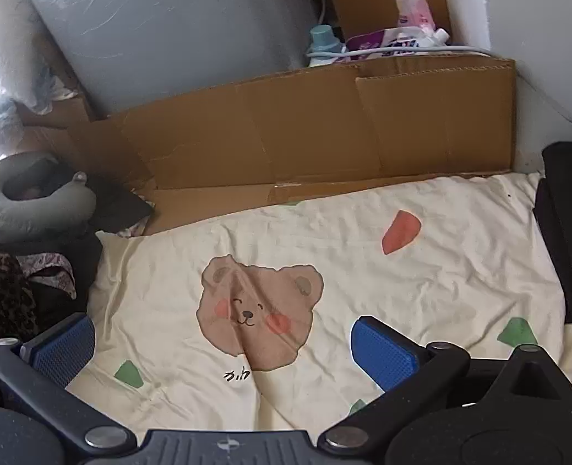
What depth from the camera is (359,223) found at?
2.145ft

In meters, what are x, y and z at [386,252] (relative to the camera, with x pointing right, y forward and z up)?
(0.151, 0.601, -0.030)

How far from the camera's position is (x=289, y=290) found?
606mm

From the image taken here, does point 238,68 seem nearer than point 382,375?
No

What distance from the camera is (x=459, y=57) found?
51.0cm

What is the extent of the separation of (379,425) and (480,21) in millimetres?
619

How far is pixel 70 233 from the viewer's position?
0.712 metres

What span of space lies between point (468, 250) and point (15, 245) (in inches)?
31.03

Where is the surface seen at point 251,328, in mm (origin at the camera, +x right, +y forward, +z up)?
(-48, 579, -138)

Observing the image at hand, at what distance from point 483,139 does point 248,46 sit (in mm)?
416

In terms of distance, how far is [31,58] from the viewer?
26.17 inches

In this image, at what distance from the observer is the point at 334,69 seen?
0.583 metres

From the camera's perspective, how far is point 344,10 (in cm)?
79.9

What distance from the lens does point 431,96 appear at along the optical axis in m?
0.544

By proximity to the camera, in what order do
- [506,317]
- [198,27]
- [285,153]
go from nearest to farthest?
[506,317]
[198,27]
[285,153]

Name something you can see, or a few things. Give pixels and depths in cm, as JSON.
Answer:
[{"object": "cream bear-print sheet", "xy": [345, 245], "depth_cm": 63.4}, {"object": "grey neck pillow", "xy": [32, 205], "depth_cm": 69.7}]

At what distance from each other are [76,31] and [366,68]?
1.819 feet
